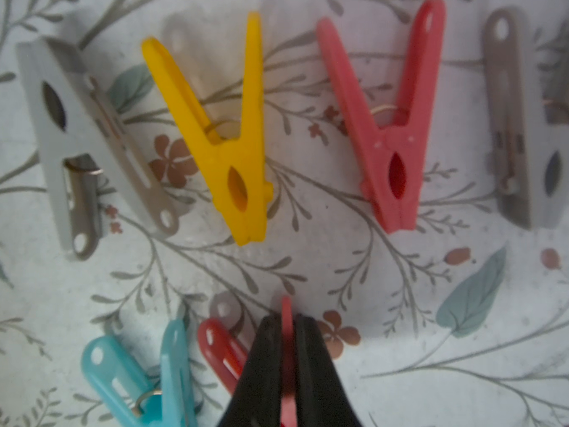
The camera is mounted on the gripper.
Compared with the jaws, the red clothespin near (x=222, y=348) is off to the left.
